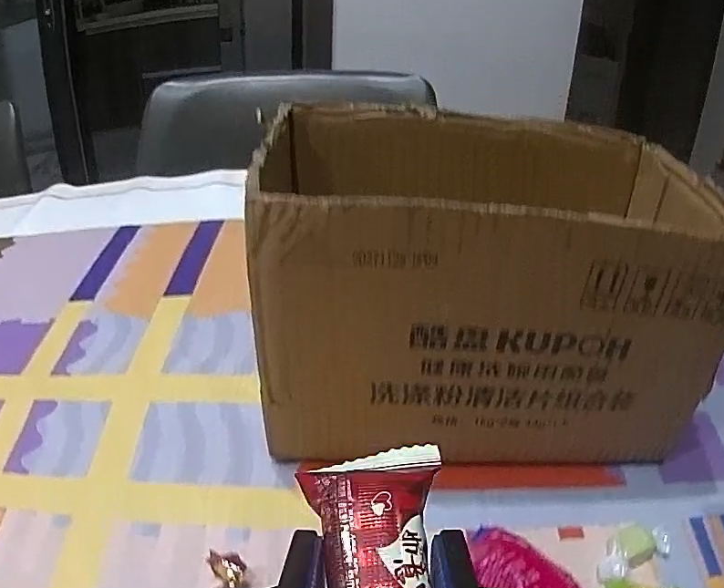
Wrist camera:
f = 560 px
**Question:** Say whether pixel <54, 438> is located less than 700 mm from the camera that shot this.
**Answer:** yes

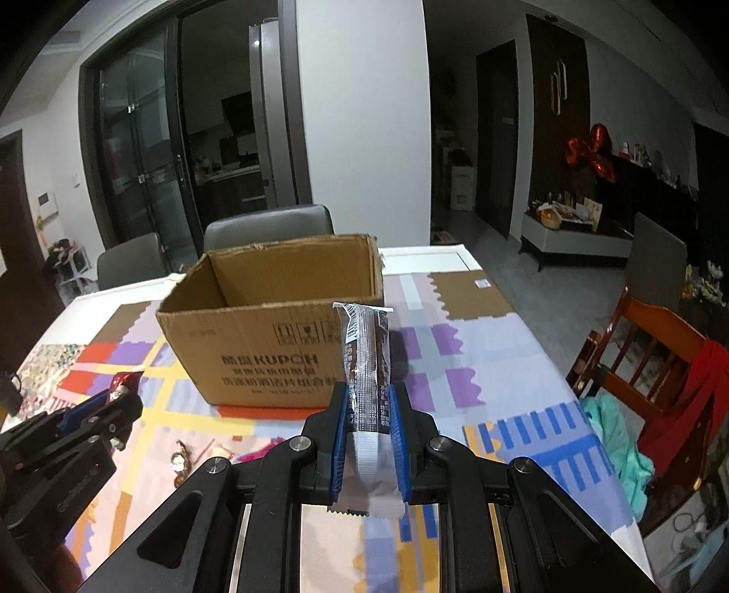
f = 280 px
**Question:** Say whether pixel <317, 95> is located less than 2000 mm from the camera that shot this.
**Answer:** yes

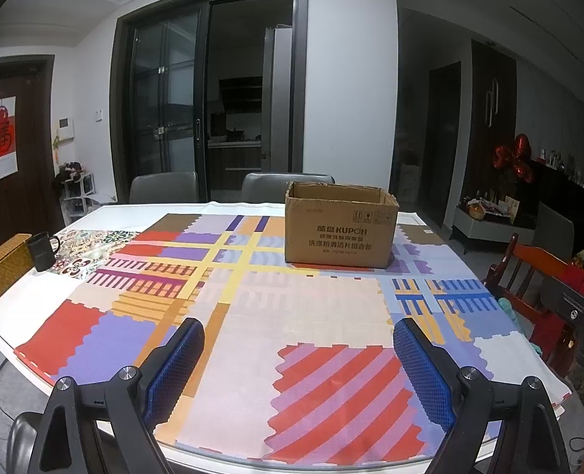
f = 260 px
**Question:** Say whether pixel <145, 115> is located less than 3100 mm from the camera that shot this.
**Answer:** yes

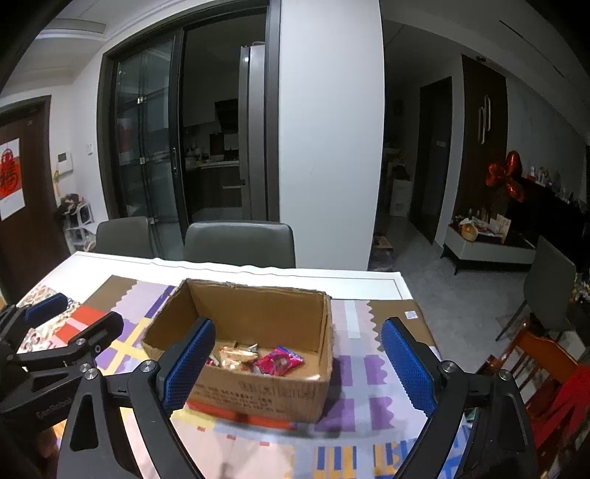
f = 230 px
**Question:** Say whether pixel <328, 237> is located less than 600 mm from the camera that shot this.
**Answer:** no

